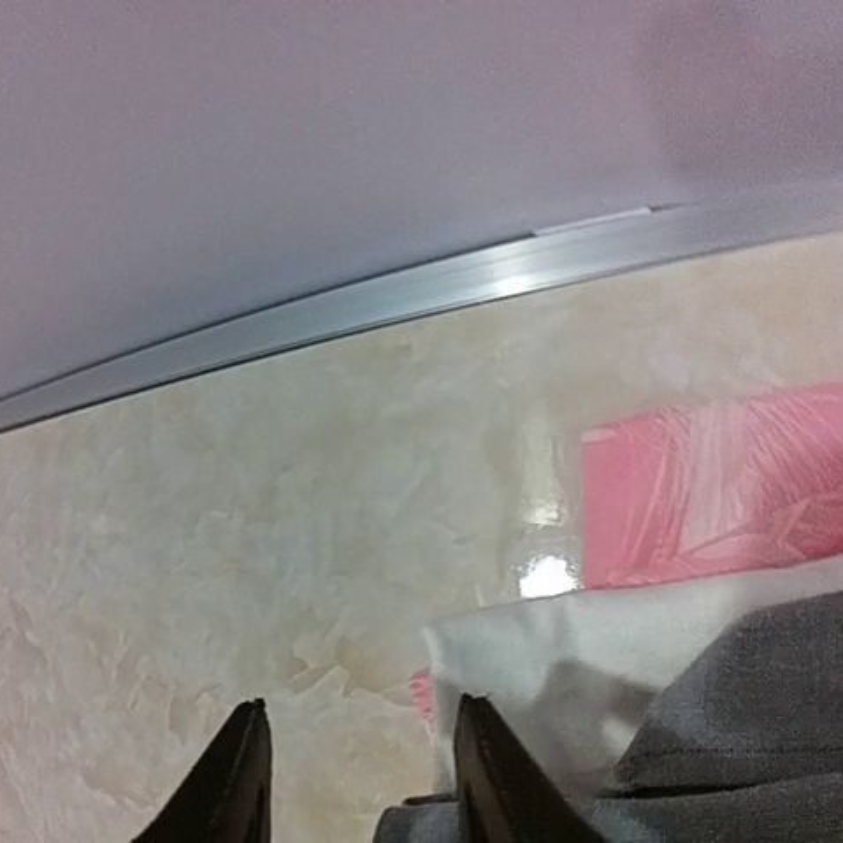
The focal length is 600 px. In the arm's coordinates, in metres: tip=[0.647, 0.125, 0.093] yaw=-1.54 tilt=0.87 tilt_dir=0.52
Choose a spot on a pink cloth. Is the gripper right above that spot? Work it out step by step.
Pink cloth: pixel (787, 478)
Going straight down, the gripper lands at: (443, 697)
Error right in the image: about 0.084 m
Error up in the image: about 0.043 m
Image right, in the arm's axes = (cos(yaw), sin(yaw)) = (cos(-1.54), sin(-1.54)) = (0.031, -1.000)
Image up, in the arm's axes = (-sin(yaw), cos(yaw)) = (1.000, 0.031)
Move = error right * image right + error up * image up = 0.084 * (0.031, -1.000) + 0.043 * (1.000, 0.031) = (0.046, -0.083) m
Goal = tip + move = (0.647, 0.125) + (0.046, -0.083) = (0.693, 0.042) m
Distance to move = sqrt(0.046^2 + (-0.083)^2) = 0.095 m
Lined up (within 0.02 m)? 0.095 >= 0.02, so no
